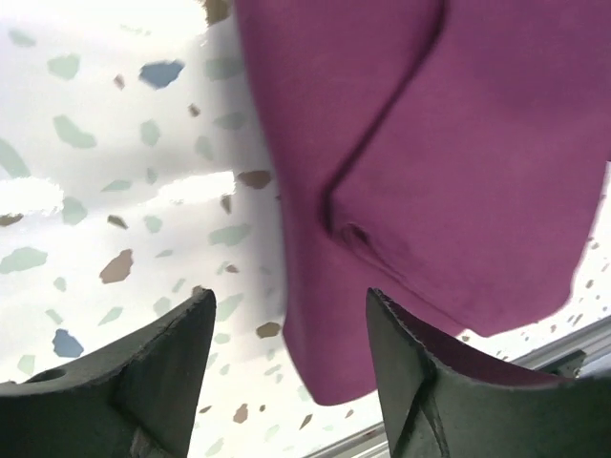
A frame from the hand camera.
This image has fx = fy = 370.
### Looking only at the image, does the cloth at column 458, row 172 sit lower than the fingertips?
no

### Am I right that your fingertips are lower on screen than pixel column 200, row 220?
yes

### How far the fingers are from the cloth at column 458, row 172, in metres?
0.129 metres

